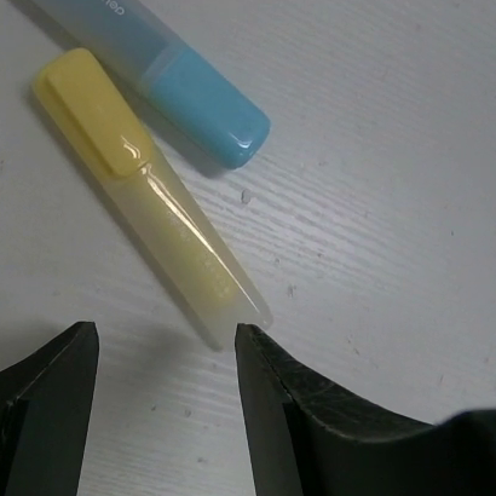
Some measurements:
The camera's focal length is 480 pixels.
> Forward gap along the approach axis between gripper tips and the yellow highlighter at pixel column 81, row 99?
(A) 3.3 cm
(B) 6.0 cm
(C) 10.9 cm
B
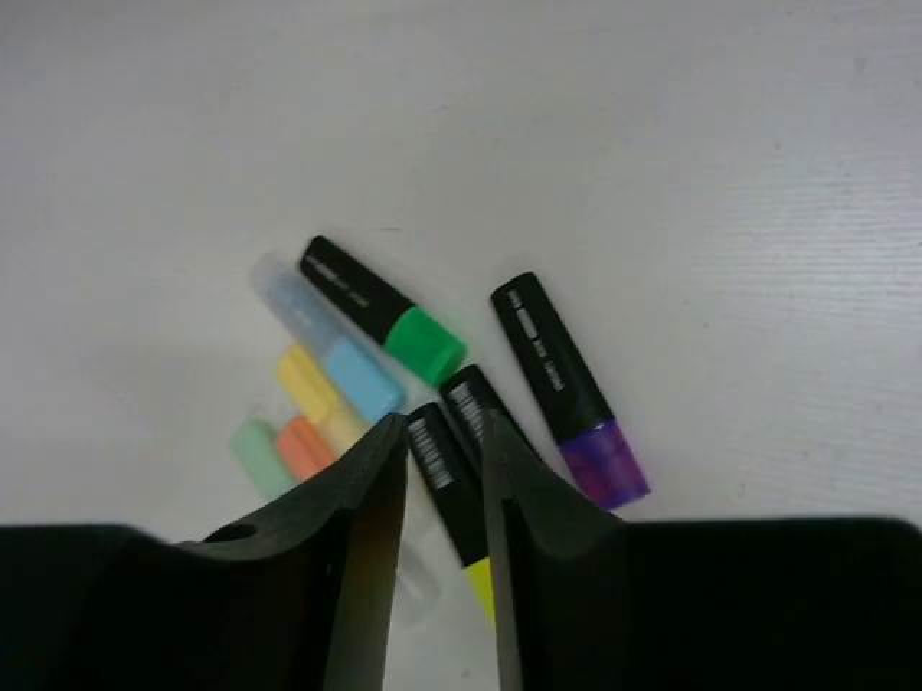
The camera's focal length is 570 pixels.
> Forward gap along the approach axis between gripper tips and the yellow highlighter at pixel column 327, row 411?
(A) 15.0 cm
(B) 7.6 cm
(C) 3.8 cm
B
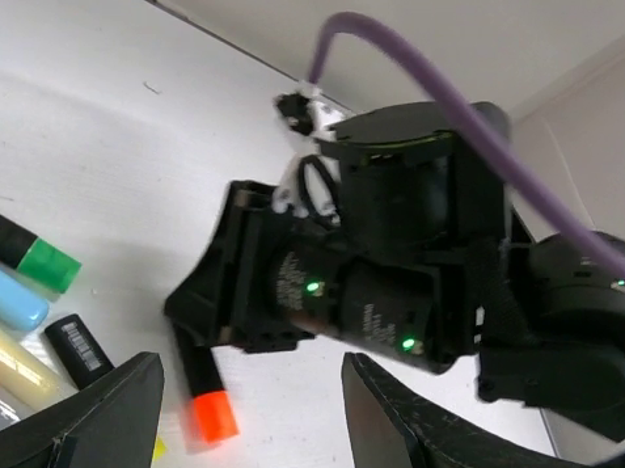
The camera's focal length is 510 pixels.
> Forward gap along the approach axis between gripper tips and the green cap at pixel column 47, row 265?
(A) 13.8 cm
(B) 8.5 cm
A
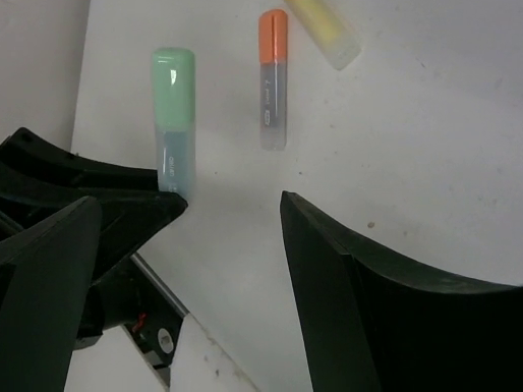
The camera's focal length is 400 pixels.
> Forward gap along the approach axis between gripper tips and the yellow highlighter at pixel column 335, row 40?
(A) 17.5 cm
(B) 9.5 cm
A
